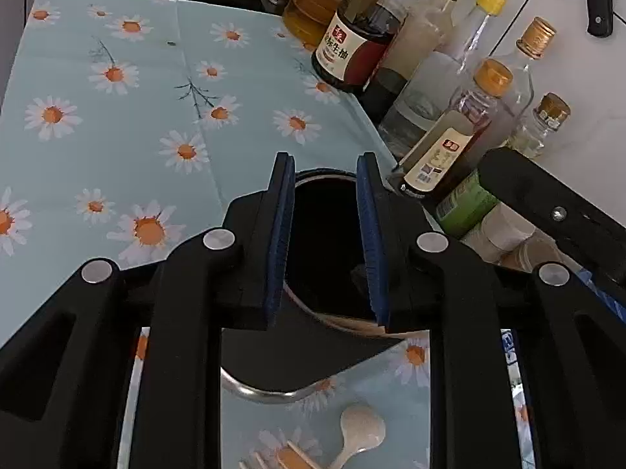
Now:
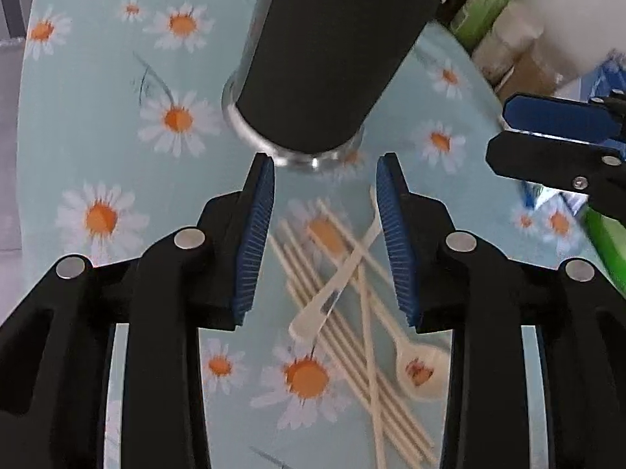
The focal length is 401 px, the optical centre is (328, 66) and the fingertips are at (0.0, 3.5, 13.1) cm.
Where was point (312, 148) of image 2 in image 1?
[283, 389]
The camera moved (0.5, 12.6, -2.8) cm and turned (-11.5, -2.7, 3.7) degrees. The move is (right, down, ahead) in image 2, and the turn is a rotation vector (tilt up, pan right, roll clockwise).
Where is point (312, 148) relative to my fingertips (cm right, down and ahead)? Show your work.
In image 1: (283, 389)
Lens distortion: too large to triangulate
Depth by eye ≈ 29.1 cm
Right of the camera = (x - centre x) · depth / focal length = (312 - 328) · 29.1 / 401 = -1.2 cm
Down from the camera = (y - centre y) · depth / focal length = (148 - 66) · 29.1 / 401 = 6.0 cm
Offset = (right, down, depth) - fingertips = (-1.2, 6.0, 29.1) - (0.0, 3.5, 13.1) = (-1.2, 2.5, 16.0) cm
If I closed now, would that point be between the fingertips? no
